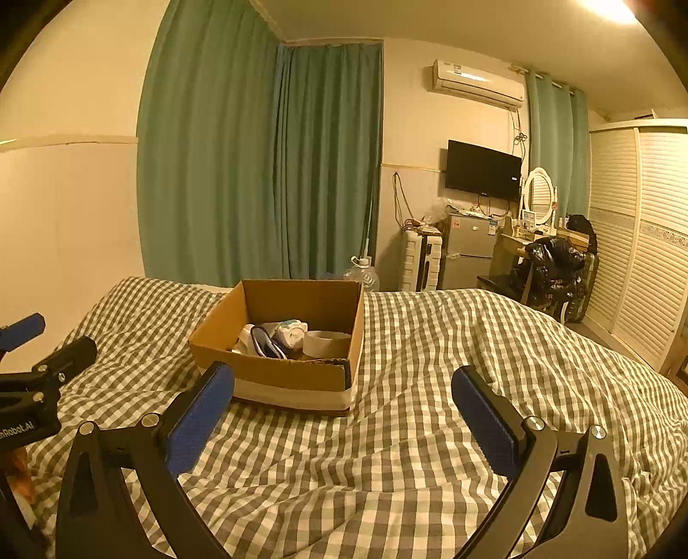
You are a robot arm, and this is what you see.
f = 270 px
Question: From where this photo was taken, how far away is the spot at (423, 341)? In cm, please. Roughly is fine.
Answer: 42

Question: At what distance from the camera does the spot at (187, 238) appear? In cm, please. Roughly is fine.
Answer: 116

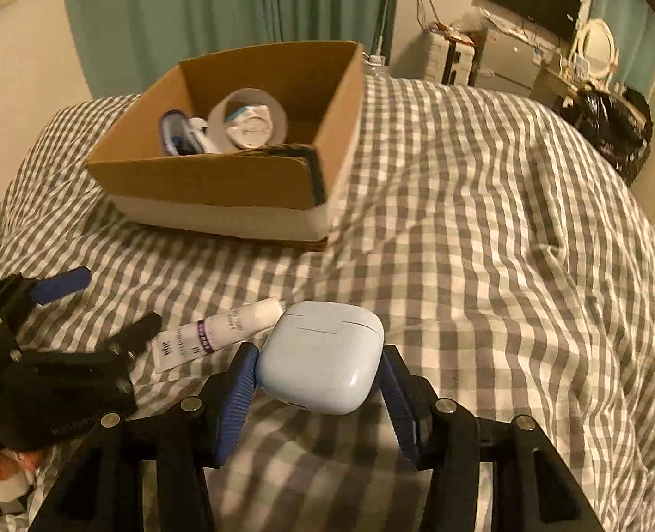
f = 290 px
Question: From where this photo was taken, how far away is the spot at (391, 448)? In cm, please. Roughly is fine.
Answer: 10

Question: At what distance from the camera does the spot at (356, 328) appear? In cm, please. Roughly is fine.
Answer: 11

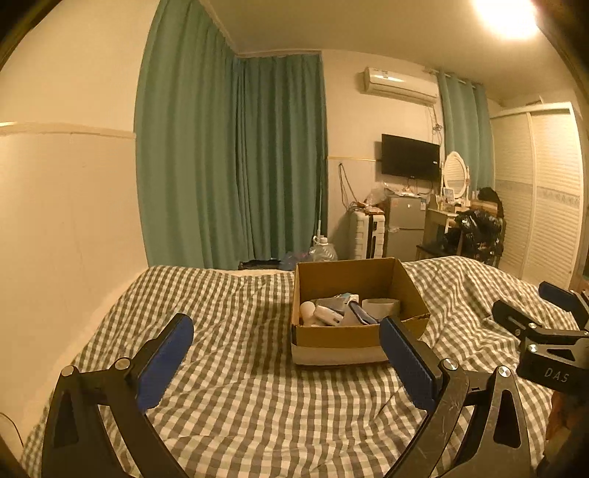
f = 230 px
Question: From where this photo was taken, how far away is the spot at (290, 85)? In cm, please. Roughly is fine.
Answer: 199

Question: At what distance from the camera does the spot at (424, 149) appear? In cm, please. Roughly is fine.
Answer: 196

